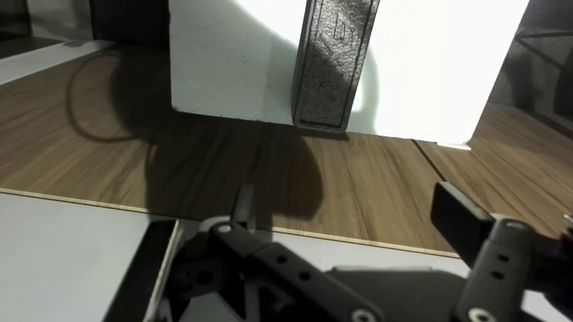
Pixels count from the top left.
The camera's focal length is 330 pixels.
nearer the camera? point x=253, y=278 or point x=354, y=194 point x=253, y=278
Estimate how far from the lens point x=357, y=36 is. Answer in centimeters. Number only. 27.6
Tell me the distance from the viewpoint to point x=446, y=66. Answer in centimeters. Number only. 29.4
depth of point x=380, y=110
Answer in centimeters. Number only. 31.4
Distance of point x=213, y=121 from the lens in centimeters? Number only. 72.2
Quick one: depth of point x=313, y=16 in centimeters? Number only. 27.1
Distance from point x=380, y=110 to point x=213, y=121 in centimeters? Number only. 48.1
